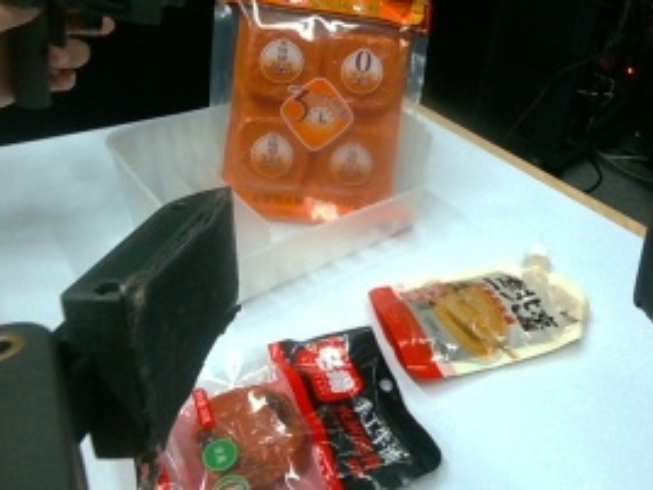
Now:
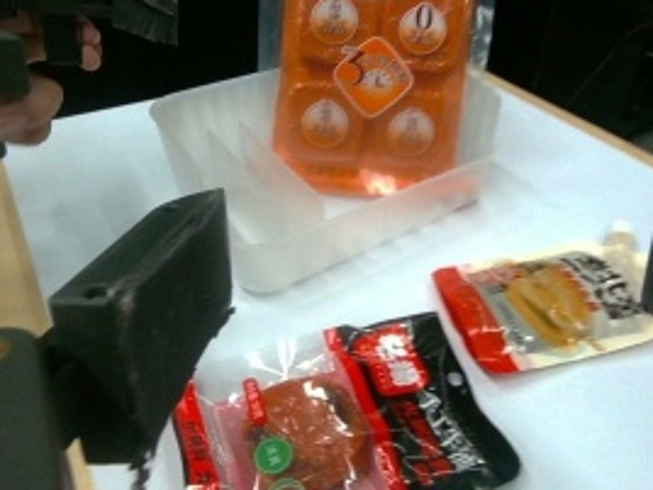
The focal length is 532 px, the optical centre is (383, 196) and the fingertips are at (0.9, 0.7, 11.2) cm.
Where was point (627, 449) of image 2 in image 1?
[534, 442]
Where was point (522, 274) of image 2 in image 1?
[449, 292]
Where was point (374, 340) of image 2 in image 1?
[314, 352]
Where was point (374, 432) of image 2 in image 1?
[311, 433]
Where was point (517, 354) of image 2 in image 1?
[442, 362]
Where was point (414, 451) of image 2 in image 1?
[347, 448]
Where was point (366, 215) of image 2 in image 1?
[309, 239]
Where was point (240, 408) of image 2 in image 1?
[189, 415]
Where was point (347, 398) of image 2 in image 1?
[288, 403]
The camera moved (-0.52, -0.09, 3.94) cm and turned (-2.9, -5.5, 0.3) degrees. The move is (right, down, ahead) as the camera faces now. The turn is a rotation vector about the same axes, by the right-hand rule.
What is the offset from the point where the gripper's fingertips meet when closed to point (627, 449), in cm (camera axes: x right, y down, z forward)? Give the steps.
Same point in image 1: (534, 442)
Lens distortion: small
Corrected for the turn = (534, 442) rotated by (2.9, 5.5, -0.3) degrees = (588, 416)
Disparity in x = 588 − 627 = -39 px
Pixels from centre = 588 − 383 = 205 px
Depth = (focal length × move right − pixels from centre × move ahead) ÷ disparity = (532 × (-0.52) − 205 × 3.94) ÷ (-39) = (-276.64 − 807.7) ÷ (-39) = -1084.34 ÷ (-39) = 27.8 cm
Right of the camera ≈ 12.8 cm
Down from the camera ≈ 13.3 cm
From the fingertips = (right, down, depth) − fingertips = (12.8, 13.3, 27.8) − (0.9, 0.7, 11.2) = (11.9, 12.6, 16.6) cm
Between the fingers? no
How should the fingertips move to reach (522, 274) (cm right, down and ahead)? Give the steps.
Same point in image 1: (449, 292)
Lens distortion: small
Corrected for the turn = (449, 292) rotated by (2.9, 5.5, -0.3) degrees = (501, 265)
Disparity in x = 501 − 522 = -21 px
Pixels from centre = 501 − 383 = 118 px
Depth = (focal length × move right − pixels from centre × move ahead) ÷ disparity = (532 × (-0.52) − 118 × 3.94) ÷ (-21) = (-276.64 − 464.92) ÷ (-21) = -741.56 ÷ (-21) = 35.3 cm
Right of the camera = (x − centre x) × depth ÷ focal length = (522 − 383) × 35.3 ÷ 532 = 9.2 cm
Down from the camera = (y − centre y) × depth ÷ focal length = (274 − 196) × 35.3 ÷ 532 = 5.2 cm
From the fingertips = (right, down, depth) − fingertips = (9.2, 5.2, 35.3) − (0.9, 0.7, 11.2) = (8.3, 4.5, 24.1) cm
Between the fingers? no
